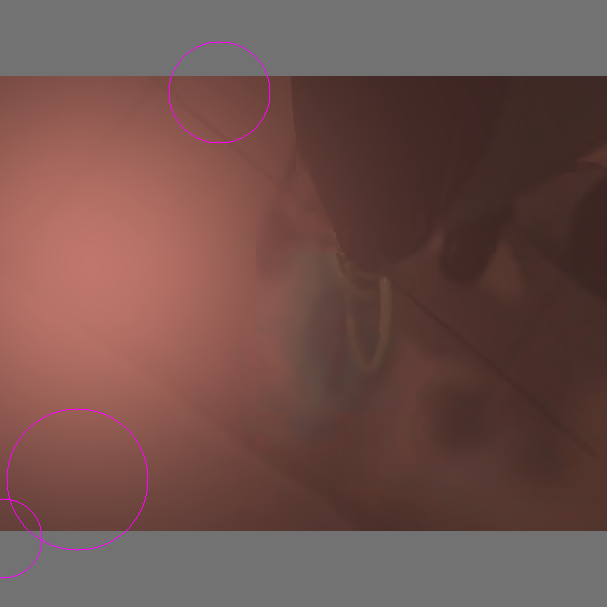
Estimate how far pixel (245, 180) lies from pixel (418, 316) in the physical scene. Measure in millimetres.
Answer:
267
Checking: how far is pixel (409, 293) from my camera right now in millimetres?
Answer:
619
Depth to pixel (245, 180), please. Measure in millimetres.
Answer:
602
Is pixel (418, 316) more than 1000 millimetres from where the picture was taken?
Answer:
No
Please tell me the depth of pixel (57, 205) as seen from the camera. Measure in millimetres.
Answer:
595
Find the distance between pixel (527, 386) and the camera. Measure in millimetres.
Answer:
634
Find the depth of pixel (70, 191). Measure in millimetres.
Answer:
595
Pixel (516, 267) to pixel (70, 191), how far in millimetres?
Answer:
541
